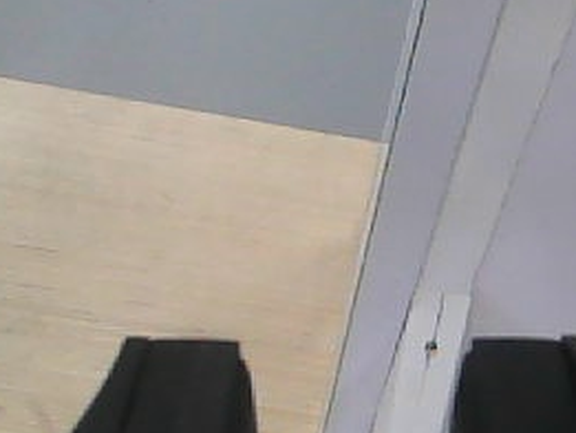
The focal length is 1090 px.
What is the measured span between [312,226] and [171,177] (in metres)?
0.184

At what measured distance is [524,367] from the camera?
0.360ft

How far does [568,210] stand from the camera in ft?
1.767

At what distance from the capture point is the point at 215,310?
1.252 meters

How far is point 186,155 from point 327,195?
184 mm

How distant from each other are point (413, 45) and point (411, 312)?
0.673 ft

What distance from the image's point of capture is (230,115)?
147.2 cm

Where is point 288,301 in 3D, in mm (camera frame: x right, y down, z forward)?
(0, 97, 1268)

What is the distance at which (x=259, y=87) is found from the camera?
1.506 metres

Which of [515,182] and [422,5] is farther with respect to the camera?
[515,182]

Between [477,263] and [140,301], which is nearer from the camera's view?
[477,263]

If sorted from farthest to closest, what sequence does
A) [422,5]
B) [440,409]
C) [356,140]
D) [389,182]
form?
[356,140] > [440,409] > [389,182] > [422,5]

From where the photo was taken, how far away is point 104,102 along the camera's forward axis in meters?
1.418

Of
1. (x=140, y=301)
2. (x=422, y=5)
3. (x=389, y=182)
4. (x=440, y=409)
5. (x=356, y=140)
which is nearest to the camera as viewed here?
(x=422, y=5)

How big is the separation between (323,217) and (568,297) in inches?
29.81

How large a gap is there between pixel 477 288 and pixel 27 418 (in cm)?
68.5

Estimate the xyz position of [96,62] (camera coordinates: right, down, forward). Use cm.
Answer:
(-26.2, -21.0, 150.5)

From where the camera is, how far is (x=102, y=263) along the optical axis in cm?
127.5

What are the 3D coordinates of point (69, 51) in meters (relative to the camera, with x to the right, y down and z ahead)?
(-0.299, -0.226, 1.512)

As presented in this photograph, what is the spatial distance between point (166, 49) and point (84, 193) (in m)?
0.296

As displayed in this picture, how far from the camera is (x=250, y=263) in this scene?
4.246 ft

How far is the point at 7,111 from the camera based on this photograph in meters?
1.394

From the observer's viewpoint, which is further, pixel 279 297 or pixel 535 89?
pixel 279 297
